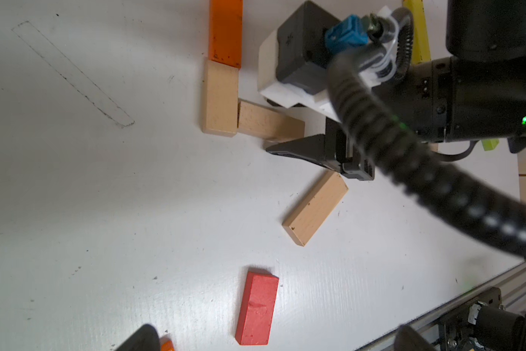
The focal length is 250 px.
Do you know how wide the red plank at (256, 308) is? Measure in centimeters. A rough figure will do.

3

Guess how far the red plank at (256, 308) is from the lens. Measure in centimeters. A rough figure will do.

24

